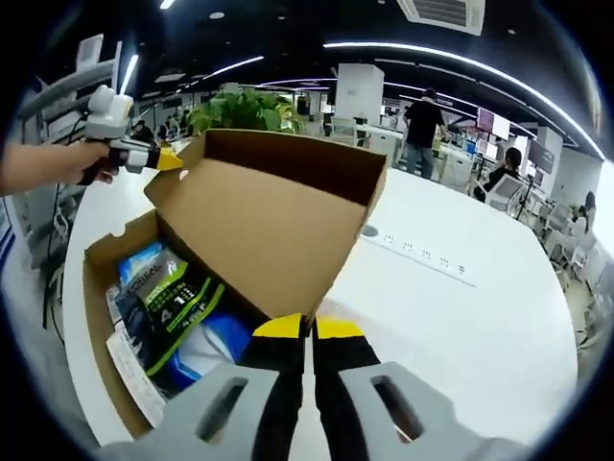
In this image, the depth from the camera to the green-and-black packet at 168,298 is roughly 6.5 in.
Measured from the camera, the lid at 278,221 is 7.5 in away.
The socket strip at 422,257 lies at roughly 13.2 in from the camera.
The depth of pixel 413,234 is 15.6 in.
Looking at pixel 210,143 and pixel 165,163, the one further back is pixel 210,143.
